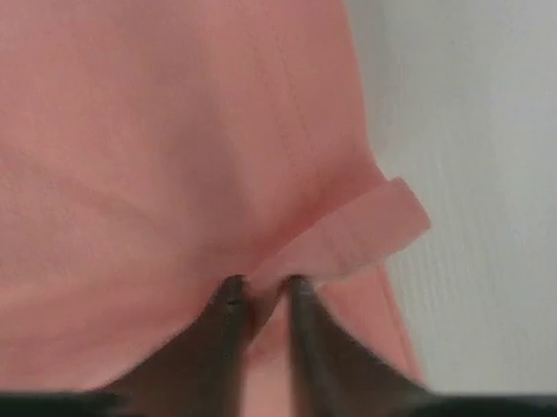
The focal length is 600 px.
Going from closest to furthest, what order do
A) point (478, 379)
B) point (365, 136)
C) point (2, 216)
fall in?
point (2, 216) < point (365, 136) < point (478, 379)

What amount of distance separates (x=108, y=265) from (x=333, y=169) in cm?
6.8

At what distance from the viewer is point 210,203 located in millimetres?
164

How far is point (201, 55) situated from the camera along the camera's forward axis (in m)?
0.159

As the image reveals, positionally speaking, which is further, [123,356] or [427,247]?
[427,247]

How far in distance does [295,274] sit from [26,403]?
0.380 ft

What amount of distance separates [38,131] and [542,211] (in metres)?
0.155

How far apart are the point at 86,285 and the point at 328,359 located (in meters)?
0.090

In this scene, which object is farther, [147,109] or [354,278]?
[354,278]

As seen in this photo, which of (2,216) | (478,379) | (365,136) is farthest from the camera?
(478,379)

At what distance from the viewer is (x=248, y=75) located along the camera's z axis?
0.162 meters

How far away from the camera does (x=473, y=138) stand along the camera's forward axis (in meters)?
0.185

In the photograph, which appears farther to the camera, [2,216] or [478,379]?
[478,379]

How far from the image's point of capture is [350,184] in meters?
0.173

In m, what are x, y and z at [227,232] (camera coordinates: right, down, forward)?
(-0.014, 0.007, 0.166)

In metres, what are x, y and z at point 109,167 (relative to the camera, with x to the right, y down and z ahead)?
(-0.045, -0.011, 0.158)

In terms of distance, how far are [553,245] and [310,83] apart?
9.9cm

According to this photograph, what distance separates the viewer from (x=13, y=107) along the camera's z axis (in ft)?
0.492

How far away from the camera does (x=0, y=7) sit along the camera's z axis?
0.483ft

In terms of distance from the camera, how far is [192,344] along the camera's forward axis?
9.7 centimetres

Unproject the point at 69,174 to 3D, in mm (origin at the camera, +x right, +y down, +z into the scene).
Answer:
(-54, -9, 155)

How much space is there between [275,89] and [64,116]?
0.056 meters

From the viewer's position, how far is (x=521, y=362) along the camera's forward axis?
20.1 cm
